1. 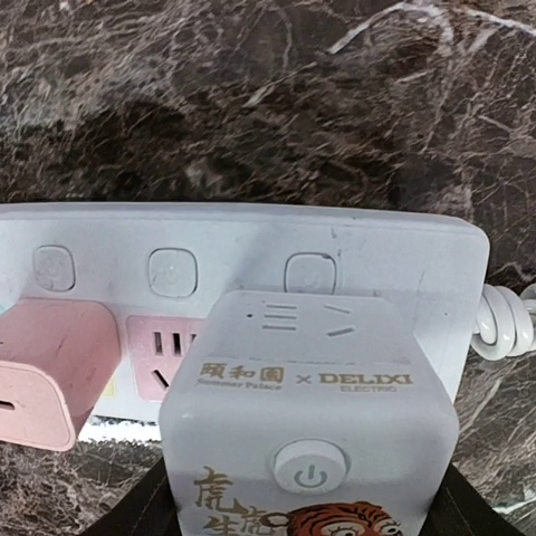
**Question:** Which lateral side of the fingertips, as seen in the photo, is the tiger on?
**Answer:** Right.

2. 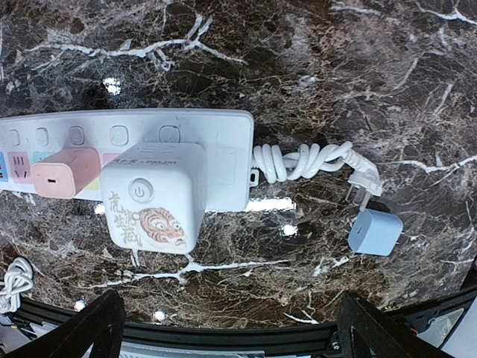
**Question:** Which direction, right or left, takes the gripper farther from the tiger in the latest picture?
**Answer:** Right.

